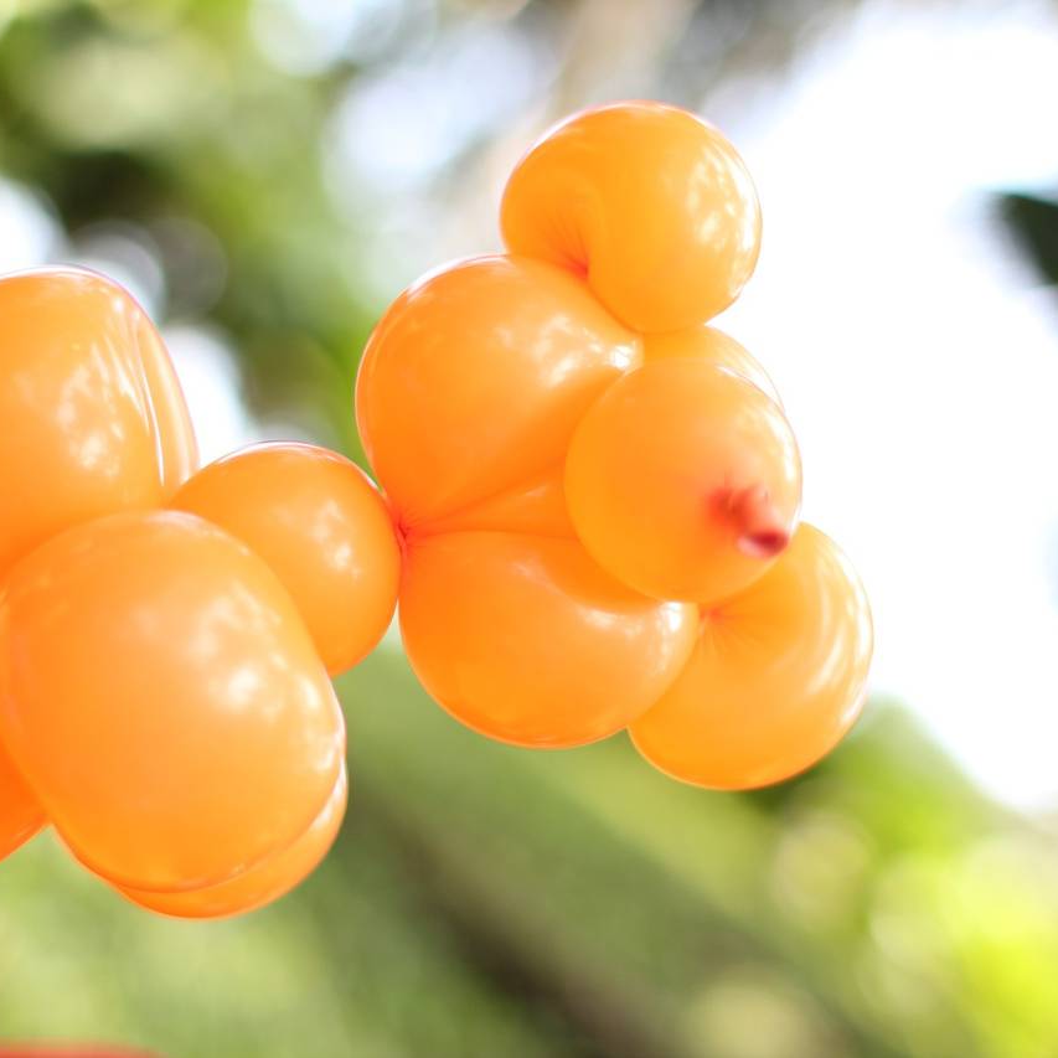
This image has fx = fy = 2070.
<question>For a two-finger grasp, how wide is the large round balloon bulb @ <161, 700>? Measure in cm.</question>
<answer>5.5 centimeters, roughly.</answer>
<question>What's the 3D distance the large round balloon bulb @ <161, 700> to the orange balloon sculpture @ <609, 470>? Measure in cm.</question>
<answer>That's roughly 9.2 centimeters.</answer>
